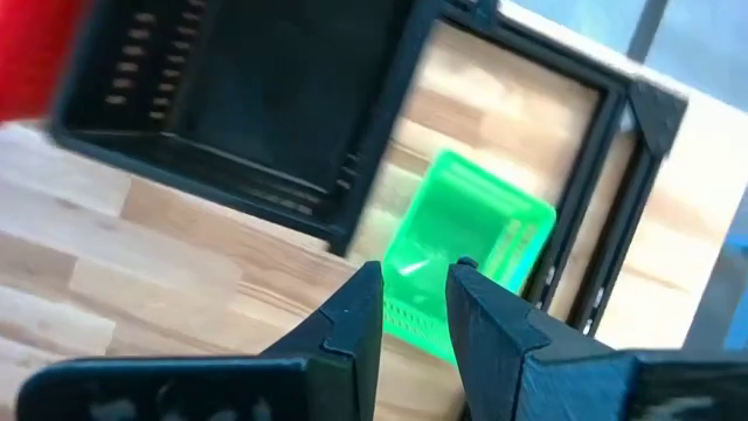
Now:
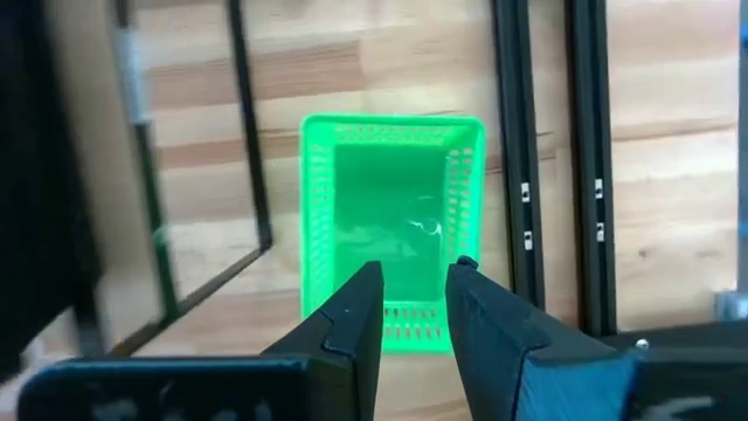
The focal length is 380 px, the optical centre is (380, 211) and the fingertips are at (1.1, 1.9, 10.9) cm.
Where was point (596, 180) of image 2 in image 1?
[600, 288]
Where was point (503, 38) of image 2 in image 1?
[585, 162]
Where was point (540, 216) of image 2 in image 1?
[552, 297]
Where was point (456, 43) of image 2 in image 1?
[549, 149]
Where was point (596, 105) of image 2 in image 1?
[622, 238]
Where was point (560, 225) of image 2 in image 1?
[562, 307]
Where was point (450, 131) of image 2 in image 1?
[527, 206]
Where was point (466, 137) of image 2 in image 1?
[537, 218]
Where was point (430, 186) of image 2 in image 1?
[487, 239]
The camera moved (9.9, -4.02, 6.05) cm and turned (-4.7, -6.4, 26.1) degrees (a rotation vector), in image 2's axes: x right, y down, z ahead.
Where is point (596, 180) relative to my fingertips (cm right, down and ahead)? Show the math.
Same point in image 1: (600, 288)
Lens distortion: small
Corrected for the turn = (600, 288) rotated by (4.7, 6.4, -26.1) degrees = (665, 140)
Disparity in x = 665 − 596 = 69 px
Pixels from centre = 665 − 380 = 285 px
Depth = (focal length × move right − pixels from centre × move ahead) ÷ disparity = (380 × 9.9 − 285 × 6.05) ÷ 69 = (3762 − 1724.25) ÷ 69 = 2037.75 ÷ 69 = 29.5 cm
Right of the camera ≈ 16.9 cm
Down from the camera ≈ -2.4 cm
From the fingertips = (right, down, depth) − fingertips = (16.9, -2.4, 29.5) − (1.1, 1.9, 10.9) = (15.8, -4.3, 18.6) cm
Would closing now pinch that exact spot? no
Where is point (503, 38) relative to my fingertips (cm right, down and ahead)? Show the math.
Same point in image 1: (585, 162)
Lens distortion: small
Corrected for the turn = (585, 162) rotated by (4.7, 6.4, -26.1) degrees = (593, 23)
Disparity in x = 593 − 503 = 90 px
Pixels from centre = 593 − 380 = 213 px
Depth = (focal length × move right − pixels from centre × move ahead) ÷ disparity = (380 × 9.9 − 213 × 6.05) ÷ 90 = (3762 − 1288.65) ÷ 90 = 2473.35 ÷ 90 = 27.5 cm
Right of the camera = (x − centre x) × depth ÷ focal length = (503 − 380) × 27.5 ÷ 380 = 8.9 cm
Down from the camera = (y − centre y) × depth ÷ focal length = (38 − 211) × 27.5 ÷ 380 = -12.5 cm
From the fingertips = (right, down, depth) − fingertips = (8.9, -12.5, 27.5) − (1.1, 1.9, 10.9) = (7.8, -14.4, 16.6) cm
Would closing now pinch that exact spot? no
